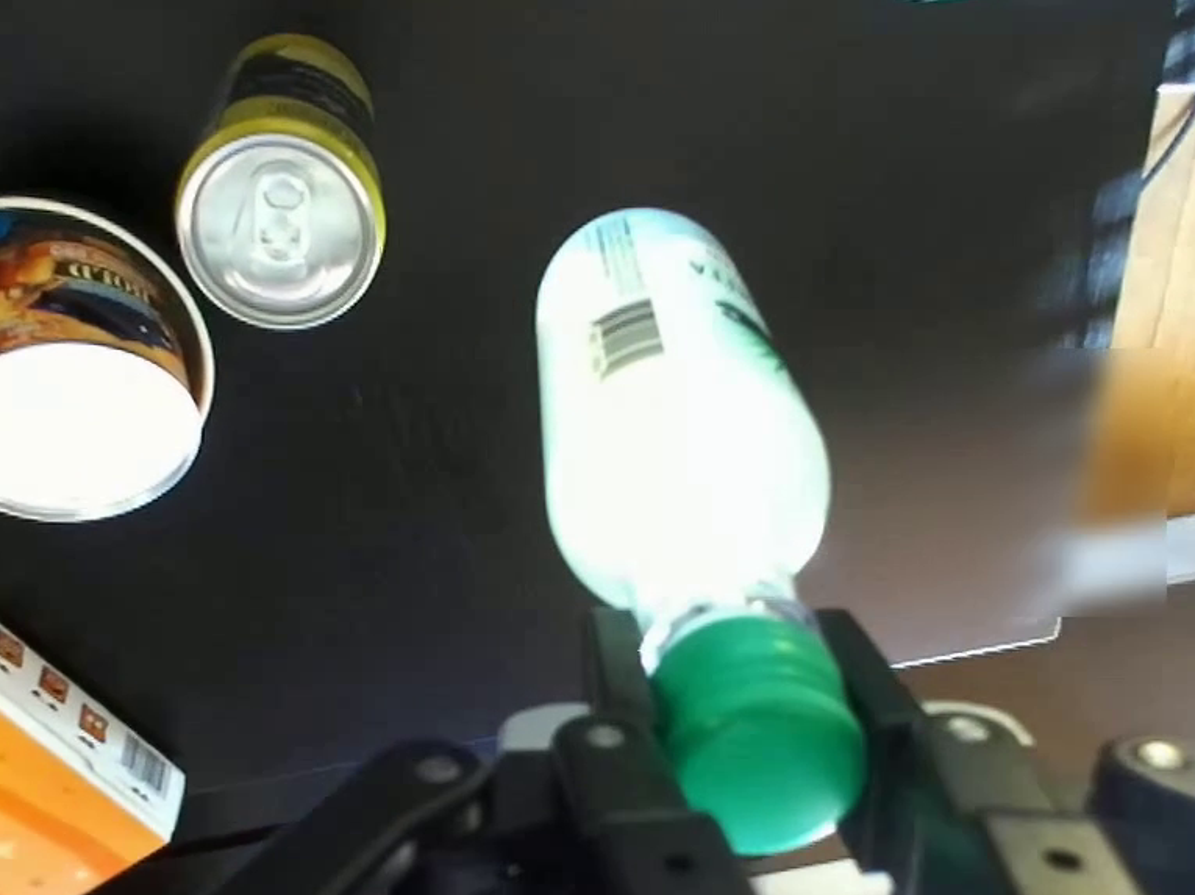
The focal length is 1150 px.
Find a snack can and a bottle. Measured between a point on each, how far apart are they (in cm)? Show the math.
Snack can: at (280, 213), depth ~ 31.9 cm
Bottle: at (689, 470), depth ~ 18.3 cm
Offset in the image plane ~ 12.4 cm
Depth offset = 31.9 - 18.3 = 13.6 cm
Total distance = sqrt(offset in the image plane**2 + depth offset**2) = sqrt(12.4**2 + 13.6**2) = 18.4 cm
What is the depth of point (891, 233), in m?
0.495
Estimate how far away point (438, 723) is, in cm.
63.0
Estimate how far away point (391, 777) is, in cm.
11.8
